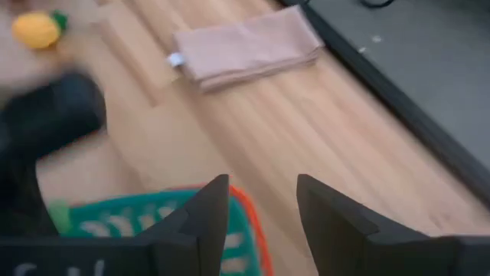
Is the gripper going to be short of the beige cloth at (240, 52) even after moving 10 cm in the direction it points? (yes/no) -> Yes
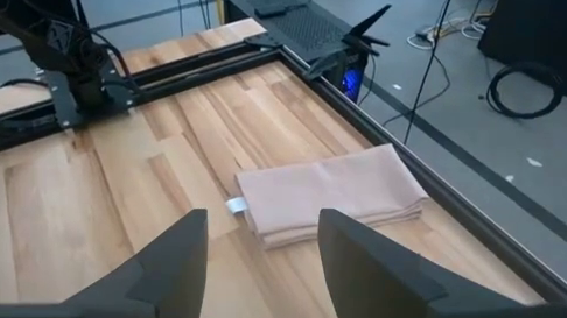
Is the gripper going to be short of the beige cloth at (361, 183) even after moving 60 cm in the direction it points? (yes/no) -> No
